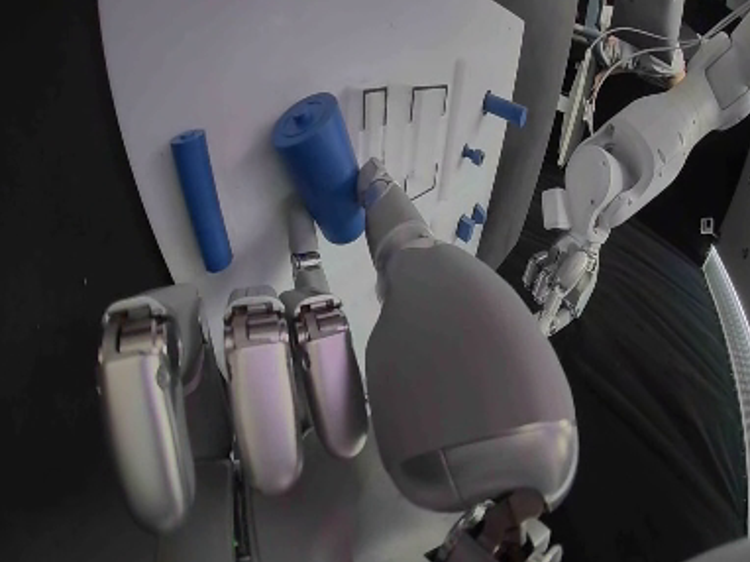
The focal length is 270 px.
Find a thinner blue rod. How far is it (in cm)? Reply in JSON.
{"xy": [201, 201], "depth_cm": 9.4}
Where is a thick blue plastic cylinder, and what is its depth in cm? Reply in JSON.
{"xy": [321, 169], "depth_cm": 11.5}
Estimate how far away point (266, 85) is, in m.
0.104
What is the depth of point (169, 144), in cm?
8.1
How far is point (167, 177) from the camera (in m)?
0.089
